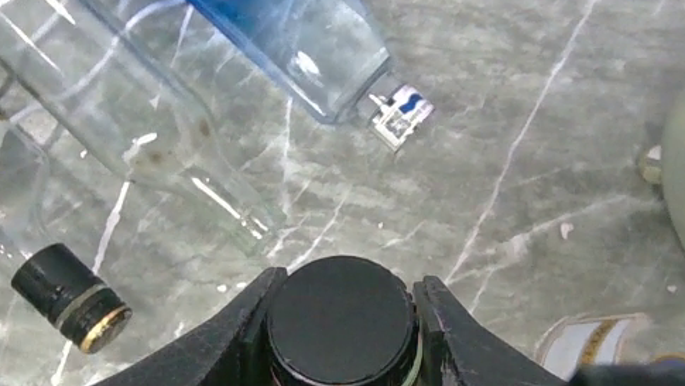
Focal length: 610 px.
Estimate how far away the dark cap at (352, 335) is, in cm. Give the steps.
True size: about 2.7 cm
Edge pixels: (272, 348), (415, 325)
Size in pixels = sqrt((415 - 272)^2 + (348 - 325)^2) = 145 px
Depth = focal length * true size / size in pixels = 610 * 2.7 / 145 = 11.4 cm
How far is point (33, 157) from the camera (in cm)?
34.5
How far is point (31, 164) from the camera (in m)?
0.344
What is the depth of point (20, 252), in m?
0.334
